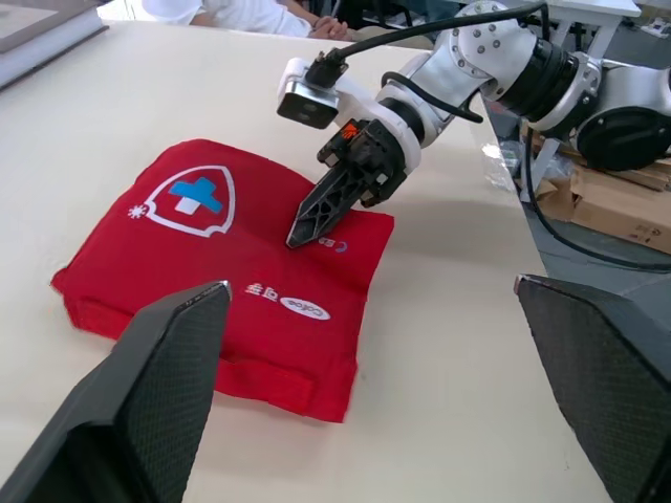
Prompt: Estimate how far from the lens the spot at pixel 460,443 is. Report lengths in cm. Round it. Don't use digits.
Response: twenty-four centimetres

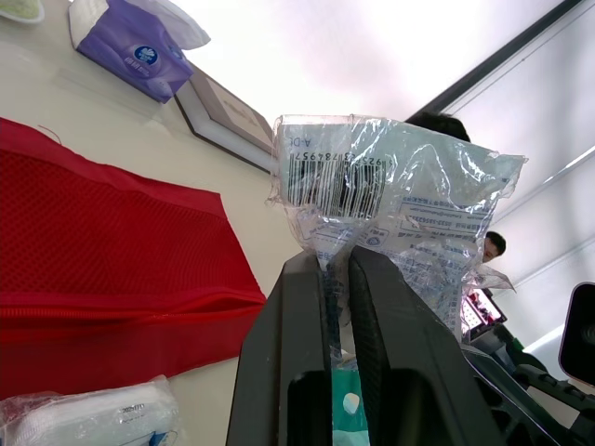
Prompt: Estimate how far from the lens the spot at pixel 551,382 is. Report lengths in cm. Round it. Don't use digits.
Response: sixteen centimetres

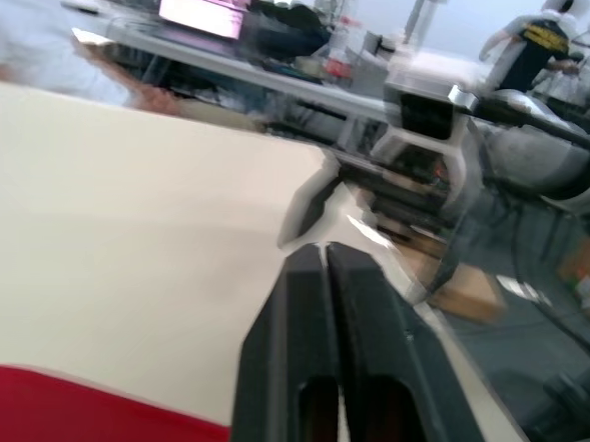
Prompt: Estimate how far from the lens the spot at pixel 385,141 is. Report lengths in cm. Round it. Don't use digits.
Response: twenty-five centimetres

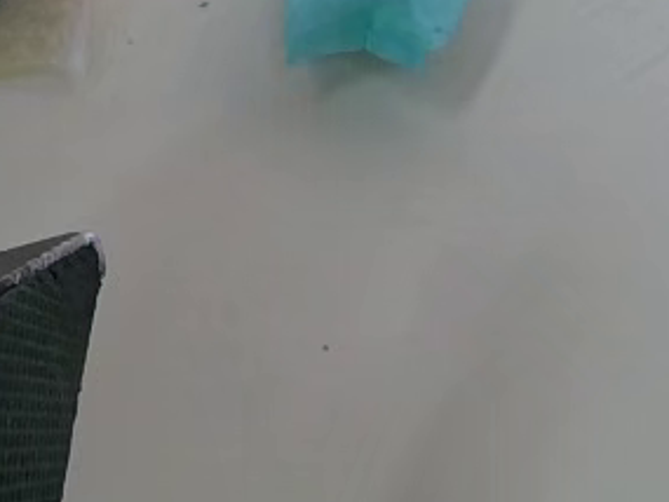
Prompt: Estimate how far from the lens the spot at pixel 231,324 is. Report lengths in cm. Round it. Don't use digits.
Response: eighteen centimetres

